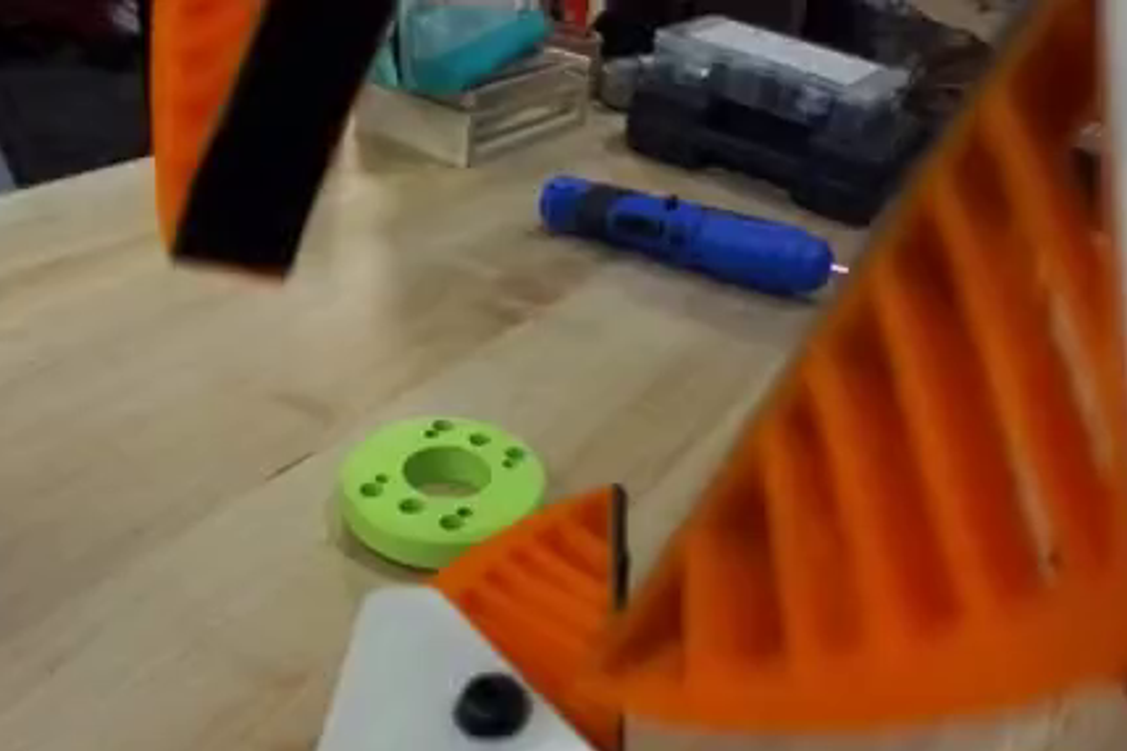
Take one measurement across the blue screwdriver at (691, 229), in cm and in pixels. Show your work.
Physical size ~ 4.2 cm
Edges: (683, 266), (698, 205)
Size in pixels = sqrt((698 - 683)**2 + (266 - 205)**2) = 63 px
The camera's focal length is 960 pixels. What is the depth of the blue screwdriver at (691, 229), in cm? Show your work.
Distance = focal length * physical size / size in pixels = 960 * 4.2 / 63 = 64.0 cm
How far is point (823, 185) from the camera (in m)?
0.785
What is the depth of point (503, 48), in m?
0.777
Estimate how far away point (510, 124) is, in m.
0.801
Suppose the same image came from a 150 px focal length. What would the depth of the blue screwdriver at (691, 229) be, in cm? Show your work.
Distance = focal length * physical size / size in pixels = 150 * 4.2 / 63 = 10.0 cm
